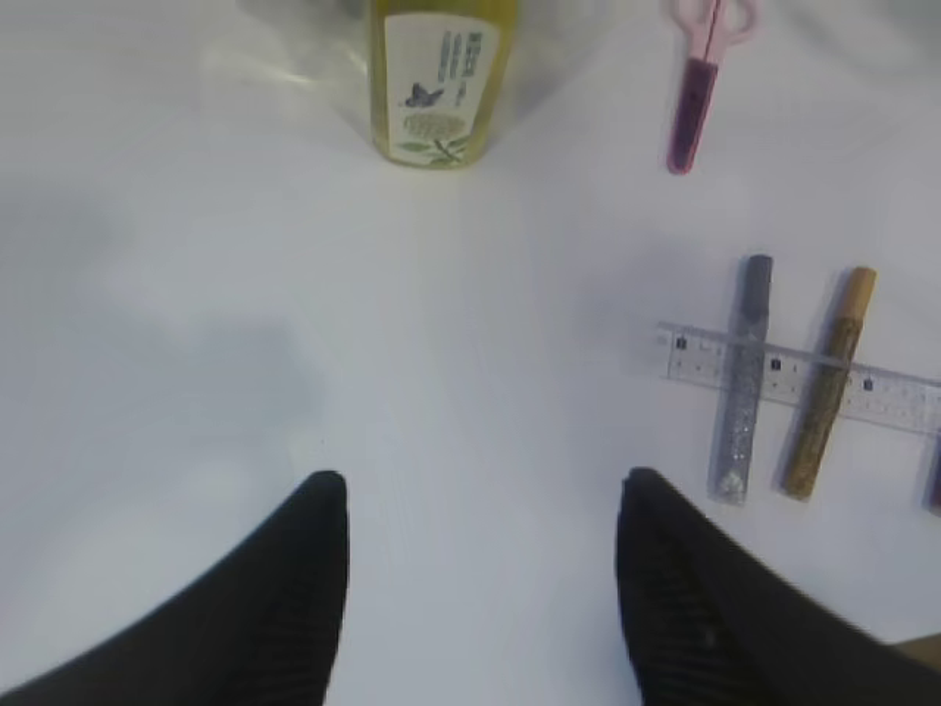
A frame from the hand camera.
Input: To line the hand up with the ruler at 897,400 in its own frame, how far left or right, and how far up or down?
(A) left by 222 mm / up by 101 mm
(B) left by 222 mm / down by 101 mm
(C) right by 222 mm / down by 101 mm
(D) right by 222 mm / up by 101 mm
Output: C
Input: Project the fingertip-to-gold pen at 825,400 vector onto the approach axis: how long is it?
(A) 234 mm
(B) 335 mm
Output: A
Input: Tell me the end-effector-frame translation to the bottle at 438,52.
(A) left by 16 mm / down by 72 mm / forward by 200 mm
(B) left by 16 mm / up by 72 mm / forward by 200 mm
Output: B
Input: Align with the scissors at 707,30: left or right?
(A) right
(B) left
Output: A
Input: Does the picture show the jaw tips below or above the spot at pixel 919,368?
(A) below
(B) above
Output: A
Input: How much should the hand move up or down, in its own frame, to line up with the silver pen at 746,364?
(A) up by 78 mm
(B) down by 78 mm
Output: B
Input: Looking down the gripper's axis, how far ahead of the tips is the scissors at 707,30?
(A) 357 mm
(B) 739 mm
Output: A
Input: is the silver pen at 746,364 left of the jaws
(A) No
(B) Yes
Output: A
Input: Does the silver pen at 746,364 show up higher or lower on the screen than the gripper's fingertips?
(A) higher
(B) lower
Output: A
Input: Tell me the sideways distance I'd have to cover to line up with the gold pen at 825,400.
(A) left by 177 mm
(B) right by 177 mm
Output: B
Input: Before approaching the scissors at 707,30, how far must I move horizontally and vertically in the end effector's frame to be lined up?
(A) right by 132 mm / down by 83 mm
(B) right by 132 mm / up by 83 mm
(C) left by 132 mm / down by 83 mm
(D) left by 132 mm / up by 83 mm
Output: B
